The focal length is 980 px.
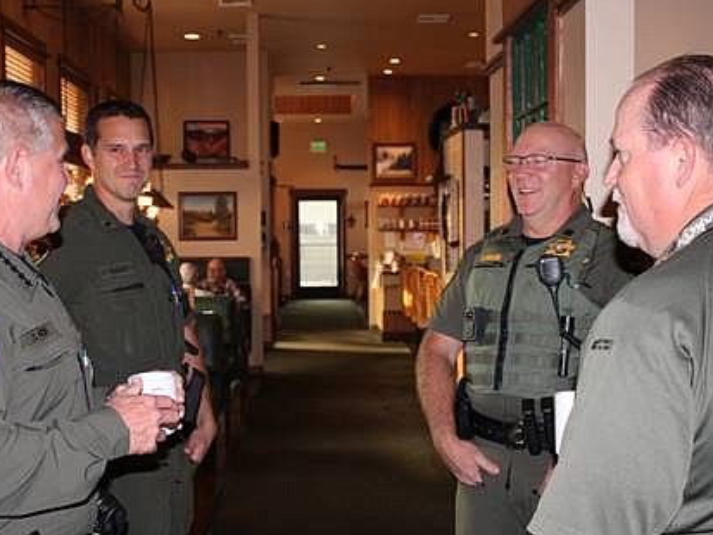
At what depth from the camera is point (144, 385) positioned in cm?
198

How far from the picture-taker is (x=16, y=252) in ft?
6.49

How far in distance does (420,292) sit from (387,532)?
644cm

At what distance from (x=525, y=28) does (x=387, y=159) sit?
1078cm

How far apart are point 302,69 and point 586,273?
12128 mm

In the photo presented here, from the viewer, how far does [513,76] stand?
14.7 ft

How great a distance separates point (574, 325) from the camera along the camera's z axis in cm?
277

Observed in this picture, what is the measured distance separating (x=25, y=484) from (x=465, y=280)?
1.74m

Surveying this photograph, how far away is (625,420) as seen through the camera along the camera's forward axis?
1380mm

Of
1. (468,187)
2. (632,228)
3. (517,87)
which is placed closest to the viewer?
(632,228)

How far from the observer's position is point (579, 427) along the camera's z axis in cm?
143

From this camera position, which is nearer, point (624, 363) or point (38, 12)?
point (624, 363)

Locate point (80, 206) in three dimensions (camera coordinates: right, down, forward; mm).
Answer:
(-829, -184, 2908)

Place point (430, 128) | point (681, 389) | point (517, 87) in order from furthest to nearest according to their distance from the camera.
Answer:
point (430, 128) > point (517, 87) > point (681, 389)

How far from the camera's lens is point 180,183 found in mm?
11682

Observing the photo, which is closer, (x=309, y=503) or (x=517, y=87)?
(x=517, y=87)

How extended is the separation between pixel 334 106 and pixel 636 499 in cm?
1806

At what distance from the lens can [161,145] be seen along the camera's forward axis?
12.3 meters

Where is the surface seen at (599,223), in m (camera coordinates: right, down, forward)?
(0.72, -0.13, 2.95)

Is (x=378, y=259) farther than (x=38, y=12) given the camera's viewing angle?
Yes

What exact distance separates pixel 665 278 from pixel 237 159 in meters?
10.8

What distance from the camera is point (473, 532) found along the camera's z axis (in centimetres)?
292

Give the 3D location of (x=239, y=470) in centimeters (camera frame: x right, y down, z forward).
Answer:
(-79, 136, 648)
